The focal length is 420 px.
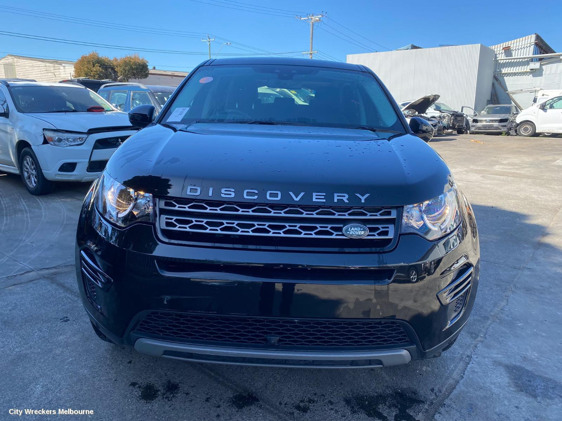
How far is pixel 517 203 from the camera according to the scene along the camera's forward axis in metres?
6.40

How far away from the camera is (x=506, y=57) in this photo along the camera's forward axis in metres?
31.9

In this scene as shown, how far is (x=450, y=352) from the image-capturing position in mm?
2574

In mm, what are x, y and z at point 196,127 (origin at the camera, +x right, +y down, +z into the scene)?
(-505, -497, 2521)

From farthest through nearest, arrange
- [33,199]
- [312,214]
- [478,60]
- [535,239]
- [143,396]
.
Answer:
[478,60], [33,199], [535,239], [143,396], [312,214]

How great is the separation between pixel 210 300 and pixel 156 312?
241 mm

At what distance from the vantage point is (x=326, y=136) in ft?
7.82

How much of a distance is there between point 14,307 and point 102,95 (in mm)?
9669

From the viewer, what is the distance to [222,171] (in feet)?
5.89

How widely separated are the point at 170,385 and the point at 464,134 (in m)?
22.2

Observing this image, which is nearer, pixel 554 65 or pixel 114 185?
pixel 114 185

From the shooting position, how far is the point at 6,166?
21.6 feet

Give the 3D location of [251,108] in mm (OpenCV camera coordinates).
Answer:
(-204, -701, 2910)

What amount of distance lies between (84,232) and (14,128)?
5.25 m

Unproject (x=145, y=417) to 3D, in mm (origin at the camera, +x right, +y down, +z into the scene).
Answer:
(-630, 961, 1966)

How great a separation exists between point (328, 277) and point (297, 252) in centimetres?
16

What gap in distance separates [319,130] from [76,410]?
194 centimetres

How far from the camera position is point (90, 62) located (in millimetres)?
46438

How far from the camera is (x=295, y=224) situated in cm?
173

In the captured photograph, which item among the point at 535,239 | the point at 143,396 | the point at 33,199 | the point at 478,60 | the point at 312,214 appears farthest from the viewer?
the point at 478,60

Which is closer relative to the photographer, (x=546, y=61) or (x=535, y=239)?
(x=535, y=239)

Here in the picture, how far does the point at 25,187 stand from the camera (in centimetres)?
660
